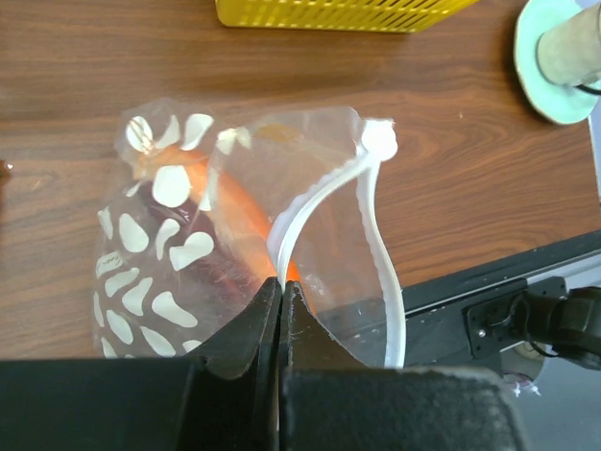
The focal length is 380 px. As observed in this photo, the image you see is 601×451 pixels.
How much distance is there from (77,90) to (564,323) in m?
0.568

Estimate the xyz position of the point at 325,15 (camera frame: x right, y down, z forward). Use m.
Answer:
(0.026, -0.212, 0.376)

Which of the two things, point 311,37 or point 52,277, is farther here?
point 311,37

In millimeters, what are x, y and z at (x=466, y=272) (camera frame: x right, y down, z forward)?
(223, 64, 500)

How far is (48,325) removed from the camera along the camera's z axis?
32.2 cm

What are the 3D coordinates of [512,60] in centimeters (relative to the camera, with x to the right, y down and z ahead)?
(31.2, -24.2, 54.2)

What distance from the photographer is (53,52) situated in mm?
329

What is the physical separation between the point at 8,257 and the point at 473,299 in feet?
1.702

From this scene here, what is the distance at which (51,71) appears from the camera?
12.90 inches

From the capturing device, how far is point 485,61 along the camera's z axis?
52.2 cm

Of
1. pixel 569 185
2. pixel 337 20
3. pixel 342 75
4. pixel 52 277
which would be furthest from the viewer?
pixel 569 185

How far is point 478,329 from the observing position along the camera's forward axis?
1.619ft

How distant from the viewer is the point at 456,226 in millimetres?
495

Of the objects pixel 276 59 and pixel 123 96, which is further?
pixel 276 59

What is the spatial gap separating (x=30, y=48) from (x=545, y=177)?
2.166 ft

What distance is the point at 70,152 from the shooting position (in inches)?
13.05

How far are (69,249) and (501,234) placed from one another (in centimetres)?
52.8

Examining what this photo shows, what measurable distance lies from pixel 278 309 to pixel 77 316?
29.2cm

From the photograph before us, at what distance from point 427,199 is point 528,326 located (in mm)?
216

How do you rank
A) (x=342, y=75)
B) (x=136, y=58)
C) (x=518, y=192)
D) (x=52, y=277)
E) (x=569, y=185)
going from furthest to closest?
(x=569, y=185)
(x=518, y=192)
(x=342, y=75)
(x=136, y=58)
(x=52, y=277)

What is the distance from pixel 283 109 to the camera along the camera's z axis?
1.338 ft

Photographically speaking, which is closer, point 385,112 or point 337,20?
point 337,20

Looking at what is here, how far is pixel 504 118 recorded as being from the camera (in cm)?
53.3
